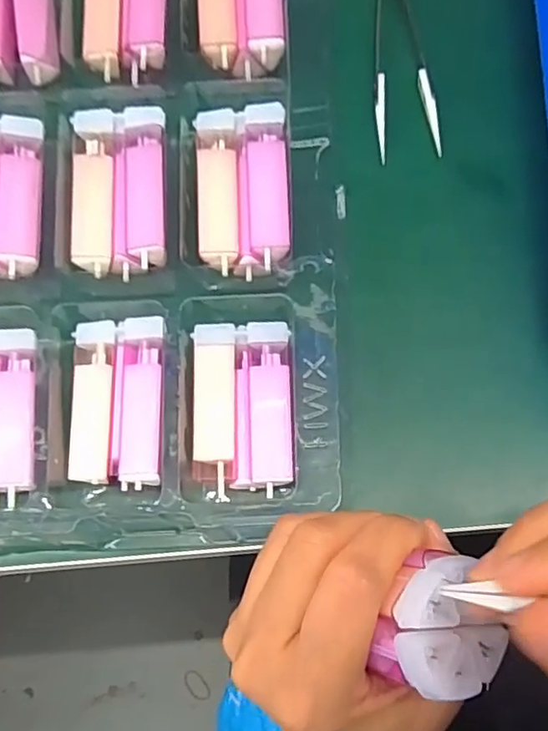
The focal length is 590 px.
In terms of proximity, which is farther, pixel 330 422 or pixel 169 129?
pixel 169 129

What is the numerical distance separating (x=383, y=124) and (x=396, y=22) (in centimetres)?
5.0

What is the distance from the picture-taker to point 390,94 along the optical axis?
12.14 inches

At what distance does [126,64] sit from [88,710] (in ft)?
3.53

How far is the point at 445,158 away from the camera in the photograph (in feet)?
0.98

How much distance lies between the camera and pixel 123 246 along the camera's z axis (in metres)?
0.29

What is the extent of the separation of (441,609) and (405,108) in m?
0.24

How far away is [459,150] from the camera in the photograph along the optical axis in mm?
298

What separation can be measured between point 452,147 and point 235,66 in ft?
0.35

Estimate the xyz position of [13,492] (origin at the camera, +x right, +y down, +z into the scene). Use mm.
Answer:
(-104, 57, 255)

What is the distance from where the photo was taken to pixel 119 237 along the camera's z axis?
292 millimetres

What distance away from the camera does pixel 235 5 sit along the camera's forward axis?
1.066ft

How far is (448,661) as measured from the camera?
14.0 centimetres

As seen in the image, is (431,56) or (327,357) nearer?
(327,357)

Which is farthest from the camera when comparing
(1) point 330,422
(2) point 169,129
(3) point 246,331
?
(2) point 169,129

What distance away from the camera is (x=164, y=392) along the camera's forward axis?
0.840 ft

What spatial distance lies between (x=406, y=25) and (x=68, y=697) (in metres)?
1.13

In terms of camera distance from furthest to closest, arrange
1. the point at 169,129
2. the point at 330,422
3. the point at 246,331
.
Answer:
the point at 169,129, the point at 246,331, the point at 330,422

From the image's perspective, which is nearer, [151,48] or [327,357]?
[327,357]

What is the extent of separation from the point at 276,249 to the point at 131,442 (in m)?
0.10

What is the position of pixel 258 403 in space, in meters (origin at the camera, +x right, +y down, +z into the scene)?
(-0.004, 0.020, 0.251)

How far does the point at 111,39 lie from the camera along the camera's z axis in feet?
1.10

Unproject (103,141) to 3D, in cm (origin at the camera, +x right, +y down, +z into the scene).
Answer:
(-7.0, -8.9, 30.9)
